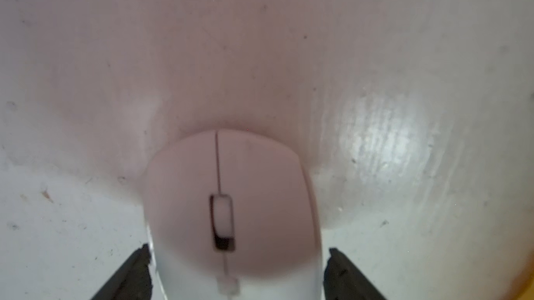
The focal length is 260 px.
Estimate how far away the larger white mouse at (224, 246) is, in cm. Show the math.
Actual span ≈ 5.6 cm
Edge pixels: (153, 259), (319, 230)
Apparent span = √((319 - 153)² + (259 - 230)²) = 169 px
Distance = focal length · actual span / apparent span = 260 · 5.6 / 169 = 8.6 cm
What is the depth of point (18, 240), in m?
0.134
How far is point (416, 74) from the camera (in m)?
0.072
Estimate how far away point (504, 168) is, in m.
0.084
